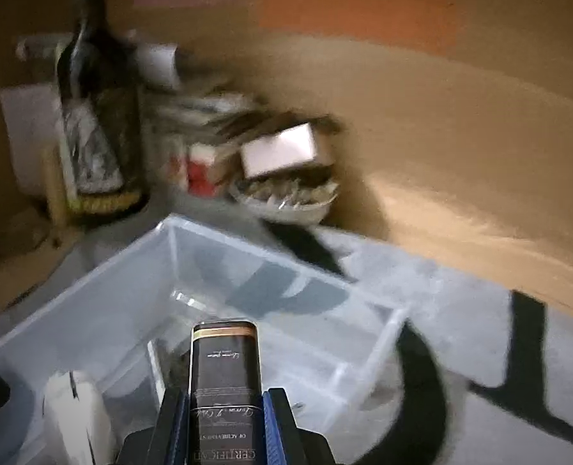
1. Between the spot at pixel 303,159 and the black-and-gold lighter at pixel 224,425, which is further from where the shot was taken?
the spot at pixel 303,159
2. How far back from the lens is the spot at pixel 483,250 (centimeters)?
39.6 cm
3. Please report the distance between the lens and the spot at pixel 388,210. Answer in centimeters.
43.0 cm
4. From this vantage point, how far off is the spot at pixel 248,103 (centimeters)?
38.9 cm
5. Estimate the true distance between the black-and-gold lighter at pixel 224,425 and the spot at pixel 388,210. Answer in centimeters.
36.2 cm
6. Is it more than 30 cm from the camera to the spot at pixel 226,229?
yep
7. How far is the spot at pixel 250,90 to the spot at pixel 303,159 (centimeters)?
13.2 cm
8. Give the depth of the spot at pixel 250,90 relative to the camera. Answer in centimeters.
43.9 cm
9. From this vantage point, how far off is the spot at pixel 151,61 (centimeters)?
32.6 cm
